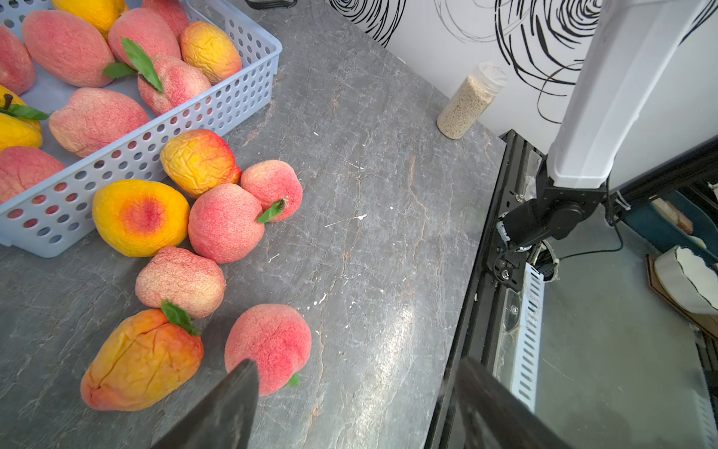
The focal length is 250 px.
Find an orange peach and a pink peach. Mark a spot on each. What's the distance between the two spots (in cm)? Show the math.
Orange peach: at (140, 211), depth ≈ 21.5 cm
Pink peach: at (270, 334), depth ≈ 20.1 cm
Difference across the image ≈ 14.9 cm
Depth difference = 21.5 − 20.1 = 1.4 cm
Straight-line distance = √(difference across the image² + depth difference²) = √(14.9² + 1.4²) = 15.0 cm
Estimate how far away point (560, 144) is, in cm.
31.3
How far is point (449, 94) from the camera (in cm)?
64.2
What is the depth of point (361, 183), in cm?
39.4
